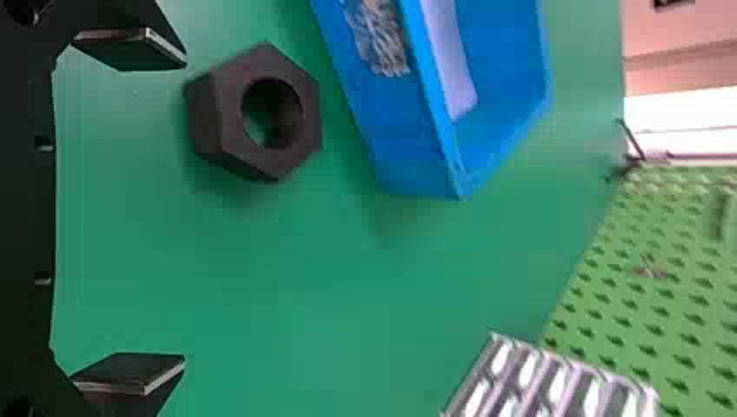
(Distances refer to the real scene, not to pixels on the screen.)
[INFO] the spot at (358, 112) / the spot at (661, 26) distance: 241.1 cm
[INFO] extra depth of the spot at (677, 245) over the spot at (482, 84): 33.4 cm
[INFO] farther from lens, the spot at (661, 26) or the spot at (336, 207): The spot at (661, 26)
[INFO] z offset the spot at (358, 112) from the spot at (202, 395): 6.4 cm
[INFO] the spot at (193, 282) distance from viewpoint: 28.4 cm
